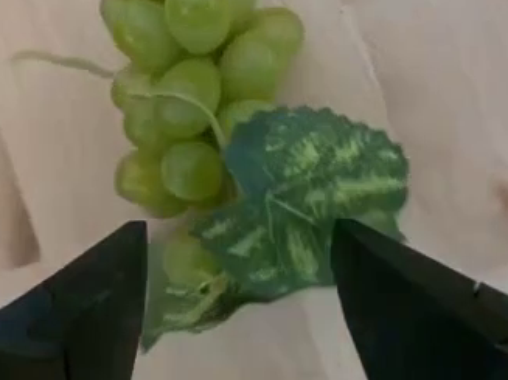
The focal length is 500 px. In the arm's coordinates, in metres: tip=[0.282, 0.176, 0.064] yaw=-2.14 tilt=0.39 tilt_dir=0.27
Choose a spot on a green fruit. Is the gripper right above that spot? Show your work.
Green fruit: at (196, 2)
Going straight down, the gripper lands at: (241, 234)
Error right in the image ≈ -0.016 m
Error up in the image ≈ 0.054 m
Image right, in the arm's axes = (cos(yaw), sin(yaw)) = (cos(-2.14), sin(-2.14)) = (-0.539, -0.842)
Image up, in the arm's axes = (-sin(yaw), cos(yaw)) = (0.842, -0.539)
Move = error right * image right + error up * image up = -0.016 * (-0.539, -0.842) + 0.054 * (0.842, -0.539) = (0.054, -0.016) m
Goal = tip + move = (0.282, 0.176) + (0.054, -0.016) = (0.336, 0.160) m
Length of the move = sqrt(0.054^2 + (-0.016)^2) = 0.056 m
Lined up (within 0.02 m)? 0.056 >= 0.02, so no
